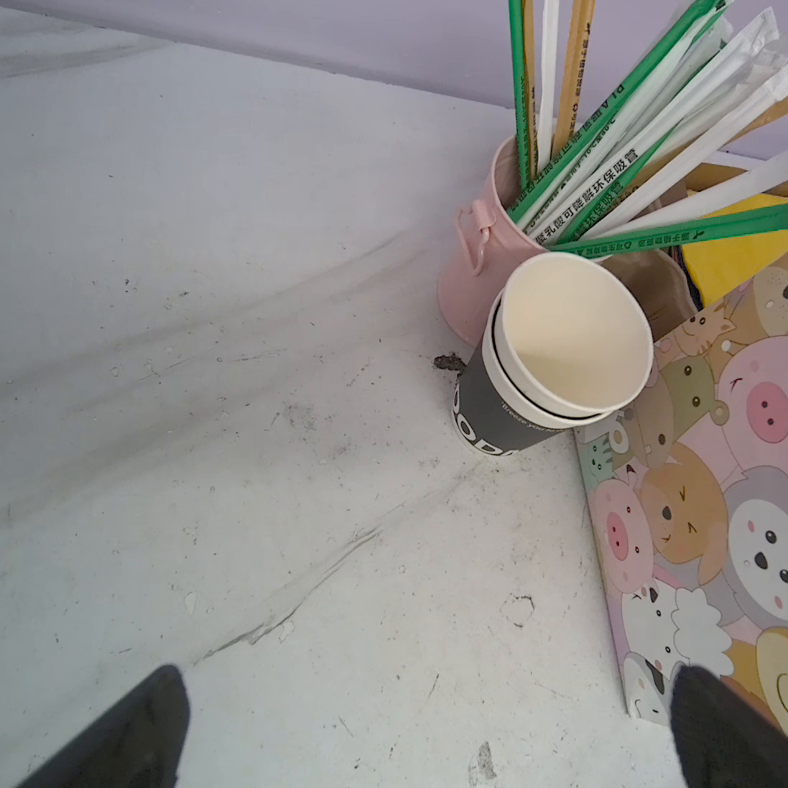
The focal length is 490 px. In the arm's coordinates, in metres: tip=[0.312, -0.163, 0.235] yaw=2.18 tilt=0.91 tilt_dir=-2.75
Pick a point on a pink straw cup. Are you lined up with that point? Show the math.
Pink straw cup: pixel (479, 279)
Going straight down, the gripper lands at: (330, 666)
Offset right in the image: about 0.075 m
Offset up in the image: about 0.220 m
Image right, in the arm's axes = (cos(yaw), sin(yaw)) = (cos(2.18), sin(2.18)) = (-0.572, 0.820)
Image up, in the arm's axes = (-sin(yaw), cos(yaw)) = (-0.820, -0.572)
Move = offset right * image right + offset up * image up = 0.075 * (-0.572, 0.820) + 0.220 * (-0.820, -0.572) = (-0.223, -0.064) m
New position = tip + move = (0.312, -0.163) + (-0.223, -0.064) = (0.089, -0.227) m
Length of the move = sqrt((-0.223)^2 + (-0.064)^2) = 0.232 m
Lined up (within 0.02 m)? 0.232 >= 0.02, so no
